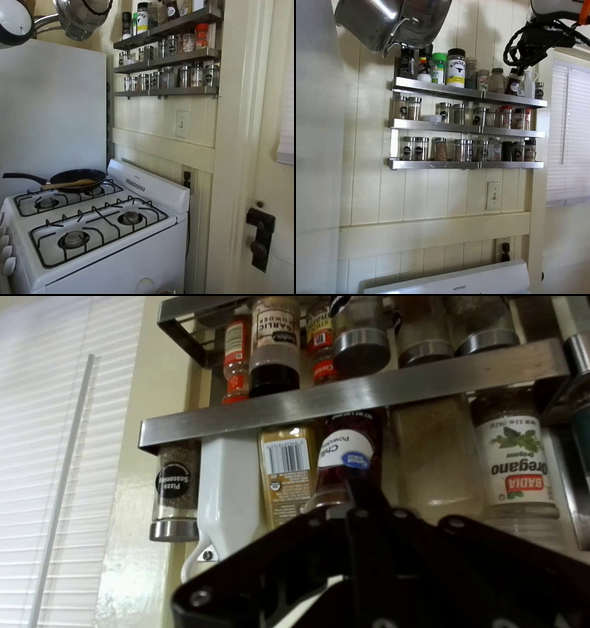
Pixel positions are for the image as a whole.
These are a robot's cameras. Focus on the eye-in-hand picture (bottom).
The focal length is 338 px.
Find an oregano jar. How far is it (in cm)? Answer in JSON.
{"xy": [516, 456], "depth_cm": 21.3}
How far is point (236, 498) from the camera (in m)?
0.26
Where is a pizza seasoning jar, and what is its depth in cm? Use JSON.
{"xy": [177, 485], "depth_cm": 27.7}
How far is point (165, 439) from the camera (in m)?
0.28
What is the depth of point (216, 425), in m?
0.26
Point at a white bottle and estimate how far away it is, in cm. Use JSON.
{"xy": [230, 480], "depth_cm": 26.1}
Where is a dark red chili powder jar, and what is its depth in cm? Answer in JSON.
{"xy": [343, 443], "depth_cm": 21.2}
